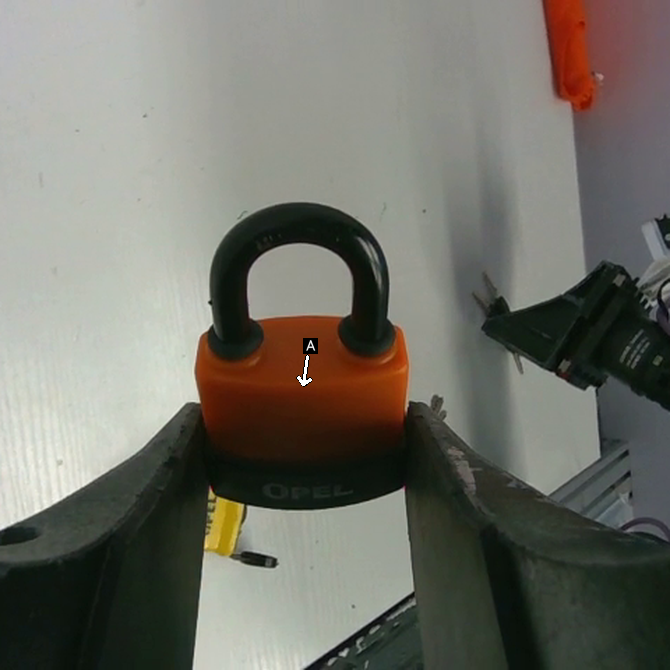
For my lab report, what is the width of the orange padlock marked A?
About 4.3cm across.

